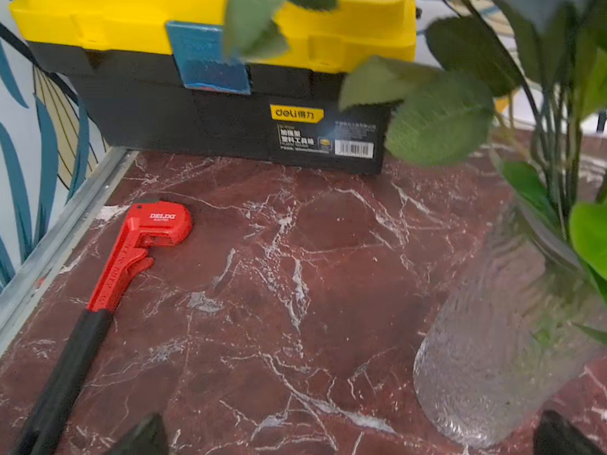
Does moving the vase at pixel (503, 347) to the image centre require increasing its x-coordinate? no
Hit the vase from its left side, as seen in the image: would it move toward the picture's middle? no
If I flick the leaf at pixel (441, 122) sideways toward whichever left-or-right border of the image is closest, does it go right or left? right
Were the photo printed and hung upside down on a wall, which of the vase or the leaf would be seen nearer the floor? the leaf
